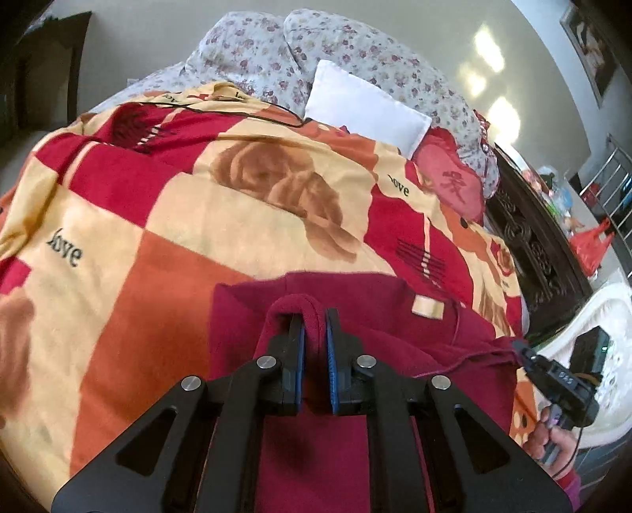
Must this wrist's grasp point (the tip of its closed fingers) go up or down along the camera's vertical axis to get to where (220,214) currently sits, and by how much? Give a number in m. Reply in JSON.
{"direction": "up", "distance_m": 0.073}

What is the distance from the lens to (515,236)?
36.34 inches

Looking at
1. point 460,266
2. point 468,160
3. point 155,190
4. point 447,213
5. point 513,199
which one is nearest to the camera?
point 155,190

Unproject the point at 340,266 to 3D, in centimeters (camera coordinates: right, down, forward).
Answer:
(2.7, 0.8, 23.4)

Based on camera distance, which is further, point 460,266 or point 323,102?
point 323,102

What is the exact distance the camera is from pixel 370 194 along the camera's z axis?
1.259 feet

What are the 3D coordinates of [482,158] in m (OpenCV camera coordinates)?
(0.766, -0.446, 0.830)

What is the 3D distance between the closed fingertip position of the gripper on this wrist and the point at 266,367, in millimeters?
57

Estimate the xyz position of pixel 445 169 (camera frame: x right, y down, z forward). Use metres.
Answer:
(0.477, -0.317, 0.738)

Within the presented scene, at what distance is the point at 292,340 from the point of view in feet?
0.31

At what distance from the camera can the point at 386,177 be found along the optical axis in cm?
43.2

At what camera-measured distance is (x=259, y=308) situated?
17.3 centimetres

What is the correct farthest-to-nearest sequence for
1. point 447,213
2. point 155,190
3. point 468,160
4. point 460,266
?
point 468,160 > point 447,213 > point 460,266 > point 155,190

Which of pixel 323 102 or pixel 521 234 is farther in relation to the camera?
pixel 521 234

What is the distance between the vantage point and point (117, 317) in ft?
0.46

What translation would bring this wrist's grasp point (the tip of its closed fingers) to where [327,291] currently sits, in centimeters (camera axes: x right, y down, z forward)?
(1.3, -0.7, 6.7)

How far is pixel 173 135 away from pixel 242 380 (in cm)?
31.5

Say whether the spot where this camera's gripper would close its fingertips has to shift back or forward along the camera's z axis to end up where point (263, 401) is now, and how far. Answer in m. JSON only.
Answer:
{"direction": "back", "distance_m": 0.064}

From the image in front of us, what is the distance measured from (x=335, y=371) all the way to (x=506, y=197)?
1440 millimetres

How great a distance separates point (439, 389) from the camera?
6.4cm

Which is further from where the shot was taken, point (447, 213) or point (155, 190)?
point (447, 213)

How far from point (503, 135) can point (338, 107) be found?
1.21m

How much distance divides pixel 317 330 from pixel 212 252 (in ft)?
0.41

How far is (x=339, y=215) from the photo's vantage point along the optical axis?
0.33 meters

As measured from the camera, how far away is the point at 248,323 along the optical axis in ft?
0.53

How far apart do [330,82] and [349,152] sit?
1.258ft

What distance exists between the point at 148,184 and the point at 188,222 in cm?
5.9
